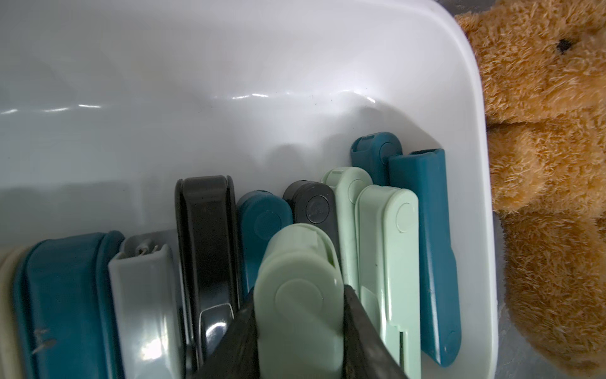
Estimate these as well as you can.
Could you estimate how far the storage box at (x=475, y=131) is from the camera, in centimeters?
12
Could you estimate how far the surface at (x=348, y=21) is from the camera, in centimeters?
10
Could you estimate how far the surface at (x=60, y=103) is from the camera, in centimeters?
10
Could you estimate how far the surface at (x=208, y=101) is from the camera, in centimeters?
12
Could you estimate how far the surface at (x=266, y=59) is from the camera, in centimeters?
12
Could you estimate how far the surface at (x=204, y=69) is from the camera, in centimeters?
12
